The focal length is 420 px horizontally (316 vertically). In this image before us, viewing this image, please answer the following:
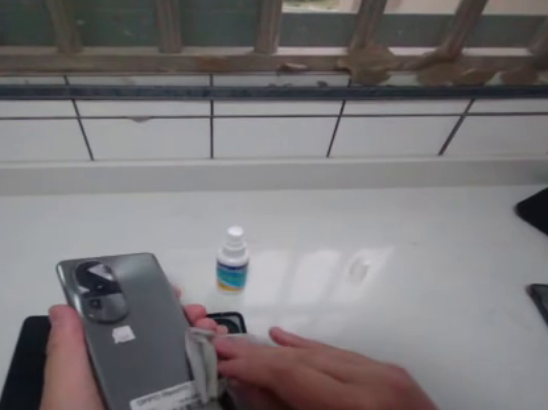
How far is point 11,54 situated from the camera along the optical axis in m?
0.401

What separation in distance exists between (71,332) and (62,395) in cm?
4.2

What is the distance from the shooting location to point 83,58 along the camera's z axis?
41.3 centimetres

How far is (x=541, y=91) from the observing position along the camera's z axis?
0.522 m

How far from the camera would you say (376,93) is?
48.7 cm

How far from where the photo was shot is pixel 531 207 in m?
0.567

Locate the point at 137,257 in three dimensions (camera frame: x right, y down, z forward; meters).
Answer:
(-0.102, 0.052, 0.301)

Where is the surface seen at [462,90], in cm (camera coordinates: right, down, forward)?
(20.8, -17.2, 50.9)

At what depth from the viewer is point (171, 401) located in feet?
0.750

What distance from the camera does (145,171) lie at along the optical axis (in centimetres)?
52.5

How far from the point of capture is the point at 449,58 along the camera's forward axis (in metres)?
0.478

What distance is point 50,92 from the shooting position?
42.5cm

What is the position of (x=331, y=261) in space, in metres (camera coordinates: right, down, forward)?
(0.061, 0.085, 0.481)
